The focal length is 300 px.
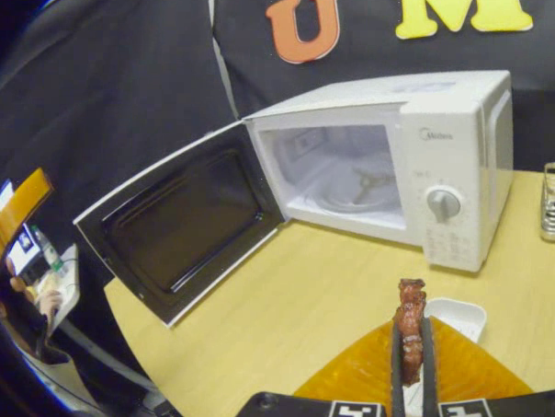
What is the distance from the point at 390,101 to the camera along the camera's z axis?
30.2cm

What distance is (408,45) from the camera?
22.88 inches

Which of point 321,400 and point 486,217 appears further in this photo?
point 486,217

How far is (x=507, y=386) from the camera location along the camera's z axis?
5.6 cm

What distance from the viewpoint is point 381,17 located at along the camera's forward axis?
0.583 metres

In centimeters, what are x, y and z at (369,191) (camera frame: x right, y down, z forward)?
(17.7, -3.8, 54.7)

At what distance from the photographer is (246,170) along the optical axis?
0.562 m

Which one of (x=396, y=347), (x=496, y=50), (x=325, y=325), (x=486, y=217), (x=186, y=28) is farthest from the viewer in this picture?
(x=186, y=28)

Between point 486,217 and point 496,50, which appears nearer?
point 486,217

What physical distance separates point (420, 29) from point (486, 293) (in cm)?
67.9

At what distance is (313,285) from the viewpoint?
44.3 centimetres

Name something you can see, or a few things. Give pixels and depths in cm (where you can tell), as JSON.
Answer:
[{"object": "white microwave", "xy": [453, 144], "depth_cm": 24.6}, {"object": "white dish", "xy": [459, 318], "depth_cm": 26.1}, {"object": "glass turntable", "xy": [360, 186]}]

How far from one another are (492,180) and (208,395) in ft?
1.648

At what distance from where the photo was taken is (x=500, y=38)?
16.19 inches

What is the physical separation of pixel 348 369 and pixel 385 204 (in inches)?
17.15

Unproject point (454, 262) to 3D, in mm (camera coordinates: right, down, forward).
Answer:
(224, 84, 326)

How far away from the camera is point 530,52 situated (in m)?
0.374

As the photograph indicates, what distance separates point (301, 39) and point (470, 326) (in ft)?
3.008
